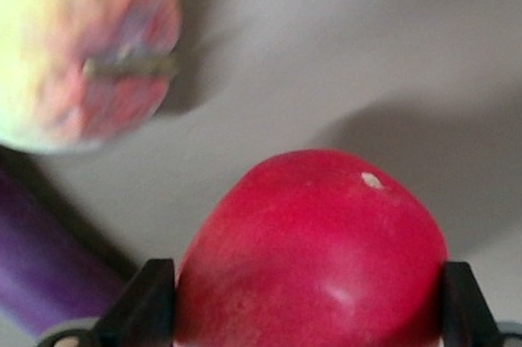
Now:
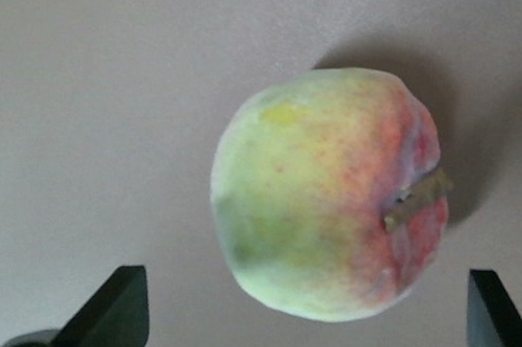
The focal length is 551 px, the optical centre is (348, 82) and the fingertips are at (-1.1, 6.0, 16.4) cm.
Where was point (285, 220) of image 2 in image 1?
out of view
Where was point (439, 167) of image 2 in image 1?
[171, 55]
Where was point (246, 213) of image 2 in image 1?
out of view
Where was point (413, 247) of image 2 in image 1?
[113, 105]
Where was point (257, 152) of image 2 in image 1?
out of view
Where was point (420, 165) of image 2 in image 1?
[147, 42]
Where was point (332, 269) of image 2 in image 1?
[21, 94]
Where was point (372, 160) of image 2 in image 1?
[91, 14]
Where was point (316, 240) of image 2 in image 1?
[14, 62]
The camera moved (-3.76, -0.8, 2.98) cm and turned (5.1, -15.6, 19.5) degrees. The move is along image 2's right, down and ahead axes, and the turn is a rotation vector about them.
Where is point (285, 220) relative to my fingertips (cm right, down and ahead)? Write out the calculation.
Match in image 1: out of view, so can't triangulate
Depth ≈ 15.0 cm
Right of the camera = (x − centre x) × depth ÷ focal length = (285 − 348) × 15.0 ÷ 551 = -1.7 cm
Down from the camera = (y − centre y) × depth ÷ focal length = (220 − 82) × 15.0 ÷ 551 = 3.8 cm
From the fingertips = (right, down, depth) − fingertips = (-1.7, 3.8, 15.0) − (-1.1, 6.0, 16.4) = (-0.6, -2.2, -1.4) cm
Between the fingers? no
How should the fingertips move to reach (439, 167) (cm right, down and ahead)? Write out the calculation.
Match in image 1: (171, 55)
Lens distortion: small
Corrected for the turn = (171, 55) rotated by (-5.1, 15.6, -19.5) degrees = (333, 137)
Parallax in x = 333 − 439 = -106 px
Pixels from centre = 333 − 348 = -15 px
Depth = (focal length × move right − pixels from centre × move ahead) ÷ parallax = (551 × (-3.76) − (-15) × 2.98) ÷ (-106) = (-2071.76 − (-44.7)) ÷ (-106) = -2027.06 ÷ (-106) = 19.1 cm
Right of the camera = (x − centre x) × depth ÷ focal length = (439 − 348) × 19.1 ÷ 551 = 3.2 cm
Down from the camera = (y − centre y) × depth ÷ focal length = (167 − 82) × 19.1 ÷ 551 = 2.9 cm
From the fingertips = (right, down, depth) − fingertips = (3.2, 2.9, 19.1) − (-1.1, 6.0, 16.4) = (4.3, -3.1, 2.7) cm
Between the fingers? no
